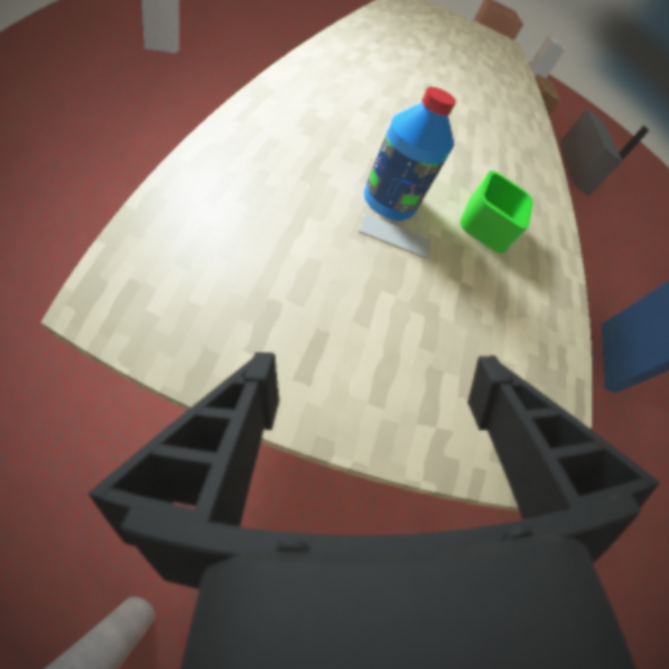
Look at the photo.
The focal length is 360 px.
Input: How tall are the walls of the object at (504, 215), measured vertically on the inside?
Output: about 4.6 cm
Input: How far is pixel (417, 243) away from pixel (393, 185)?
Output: about 6.8 cm
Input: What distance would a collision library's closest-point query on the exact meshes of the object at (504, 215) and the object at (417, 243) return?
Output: about 5.6 cm
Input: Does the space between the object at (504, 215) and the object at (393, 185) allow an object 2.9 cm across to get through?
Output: yes
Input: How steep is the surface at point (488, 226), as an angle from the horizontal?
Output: about 90°
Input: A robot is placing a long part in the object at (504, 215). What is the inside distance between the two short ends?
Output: about 6.8 cm
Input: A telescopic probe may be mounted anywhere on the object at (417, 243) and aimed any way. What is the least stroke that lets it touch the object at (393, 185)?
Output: about 0.8 cm
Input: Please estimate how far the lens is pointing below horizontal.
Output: about 65°
